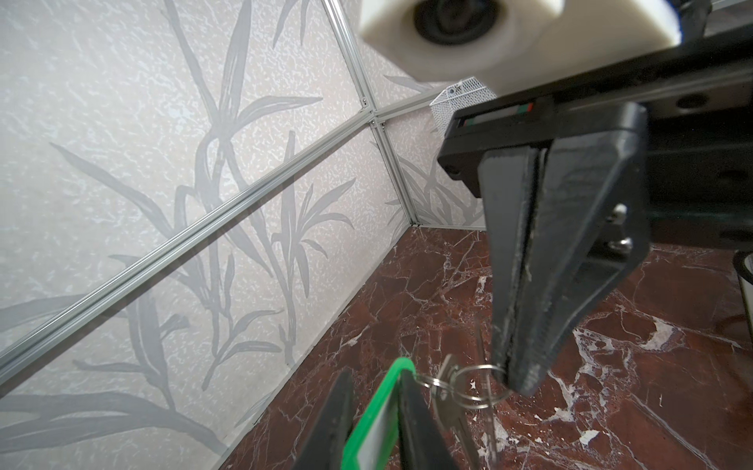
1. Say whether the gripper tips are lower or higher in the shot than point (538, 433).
Higher
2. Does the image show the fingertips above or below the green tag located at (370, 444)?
Above
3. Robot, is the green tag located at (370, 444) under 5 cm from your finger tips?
Yes
